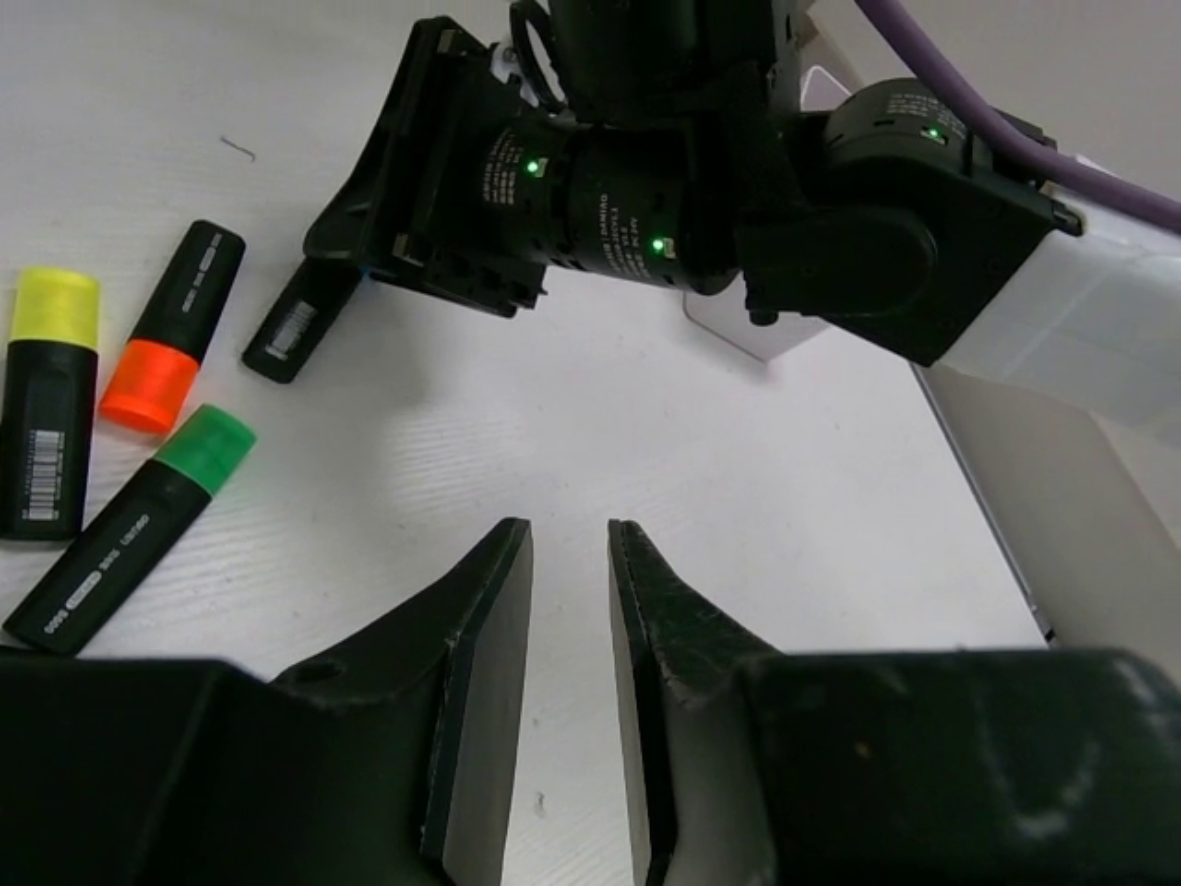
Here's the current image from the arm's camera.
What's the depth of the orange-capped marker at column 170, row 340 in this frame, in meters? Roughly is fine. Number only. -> 0.29
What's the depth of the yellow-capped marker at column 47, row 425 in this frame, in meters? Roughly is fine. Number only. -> 0.25
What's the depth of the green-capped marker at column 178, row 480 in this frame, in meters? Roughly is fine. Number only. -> 0.27
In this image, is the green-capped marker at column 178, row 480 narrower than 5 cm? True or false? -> true
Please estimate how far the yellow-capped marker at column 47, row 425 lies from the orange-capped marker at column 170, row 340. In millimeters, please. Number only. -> 56
